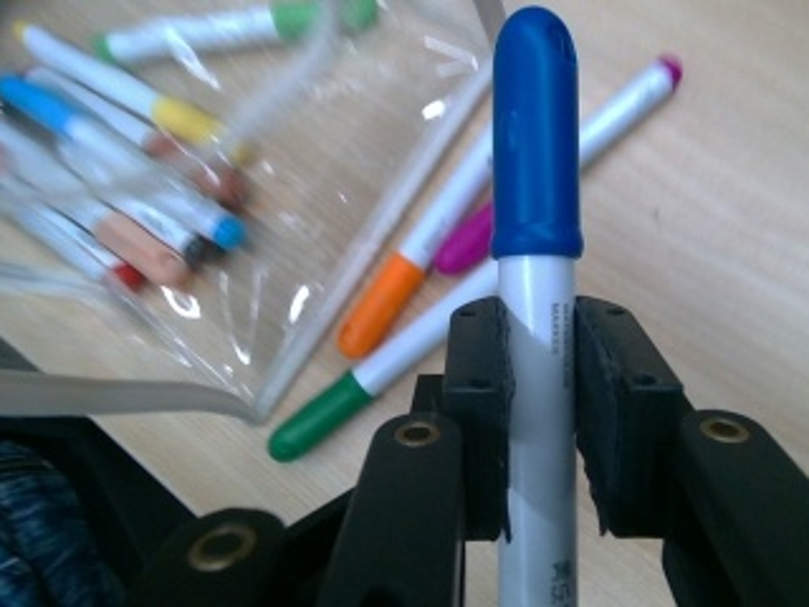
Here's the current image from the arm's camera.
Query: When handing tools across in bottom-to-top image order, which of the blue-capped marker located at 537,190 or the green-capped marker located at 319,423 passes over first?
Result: the green-capped marker
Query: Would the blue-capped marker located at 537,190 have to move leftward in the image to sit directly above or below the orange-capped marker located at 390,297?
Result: yes
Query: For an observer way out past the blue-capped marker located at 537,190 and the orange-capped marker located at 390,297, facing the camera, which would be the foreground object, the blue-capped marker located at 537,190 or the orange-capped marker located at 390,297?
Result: the orange-capped marker
